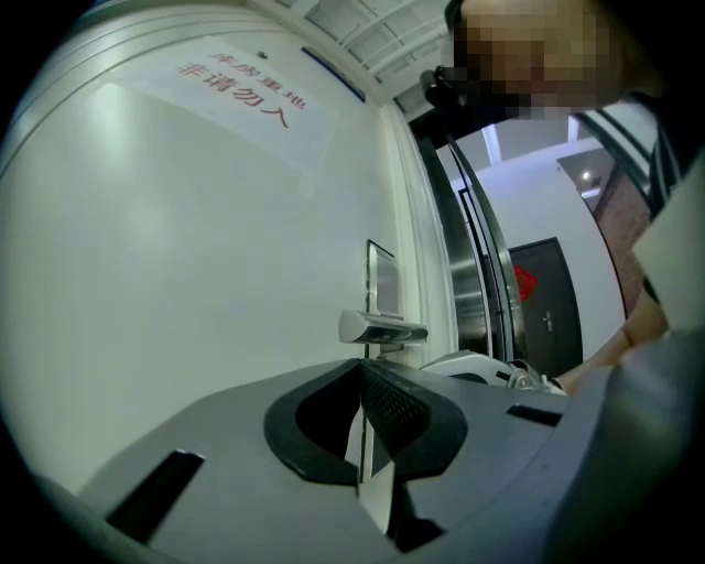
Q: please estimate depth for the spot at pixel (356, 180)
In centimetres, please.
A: 25.2 cm, roughly.
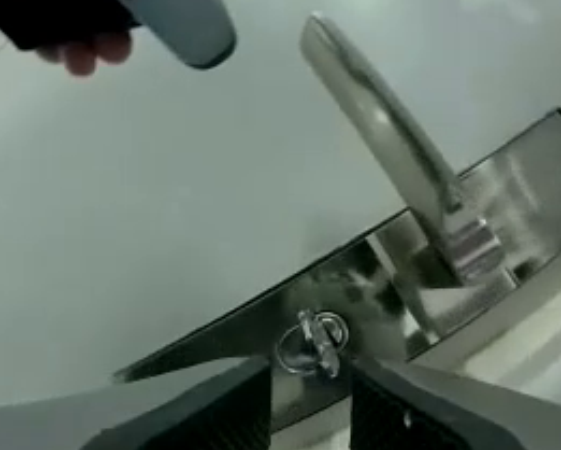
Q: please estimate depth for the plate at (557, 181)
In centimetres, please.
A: 15.1 cm, roughly.
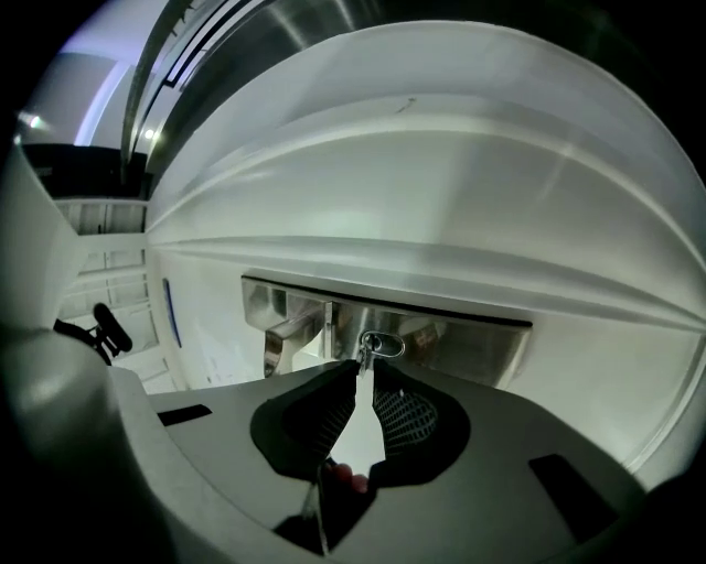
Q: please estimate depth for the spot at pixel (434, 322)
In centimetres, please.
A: 12.4 cm, roughly.
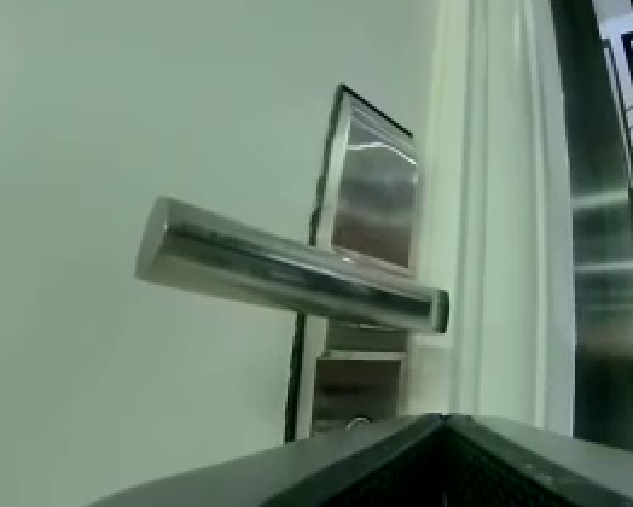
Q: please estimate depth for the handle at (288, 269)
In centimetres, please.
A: 10.5 cm, roughly.
